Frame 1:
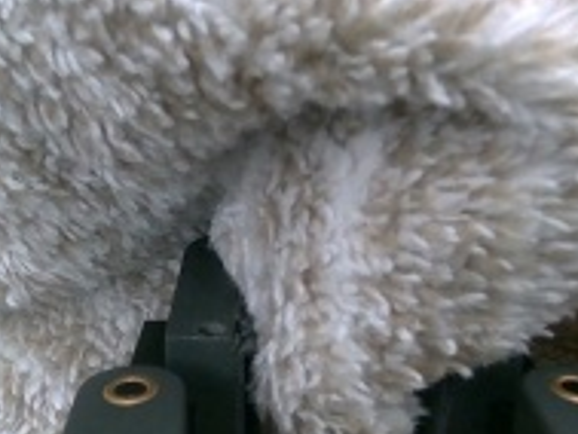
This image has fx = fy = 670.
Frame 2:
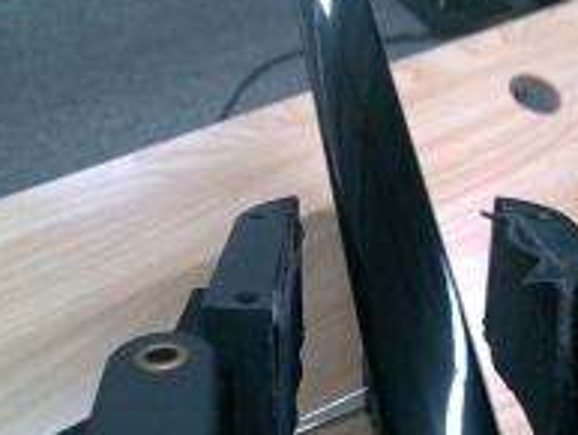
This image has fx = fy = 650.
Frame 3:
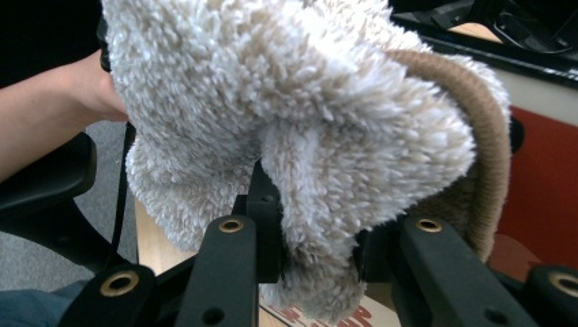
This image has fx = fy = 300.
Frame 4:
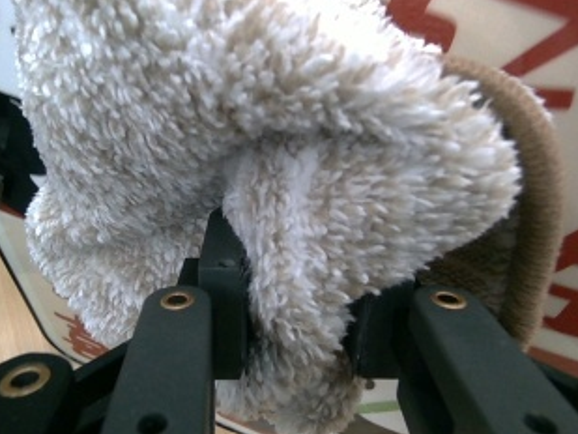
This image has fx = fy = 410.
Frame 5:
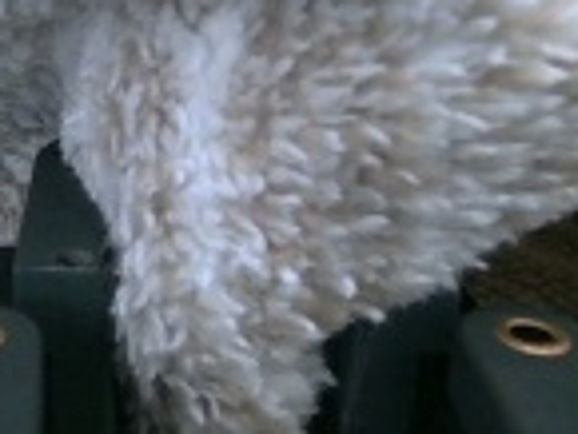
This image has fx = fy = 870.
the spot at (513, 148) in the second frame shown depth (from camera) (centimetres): 51.6
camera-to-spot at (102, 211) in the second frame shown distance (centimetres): 42.6
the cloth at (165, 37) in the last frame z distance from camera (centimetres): 7.4
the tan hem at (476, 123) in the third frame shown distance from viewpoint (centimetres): 6.5
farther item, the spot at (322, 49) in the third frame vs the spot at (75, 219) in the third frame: spot at (75, 219) in the third frame
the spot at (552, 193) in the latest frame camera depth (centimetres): 7.3
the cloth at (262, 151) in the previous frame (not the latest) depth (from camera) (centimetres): 7.7
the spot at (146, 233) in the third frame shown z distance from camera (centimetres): 38.1
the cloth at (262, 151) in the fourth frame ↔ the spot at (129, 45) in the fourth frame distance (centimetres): 3.0
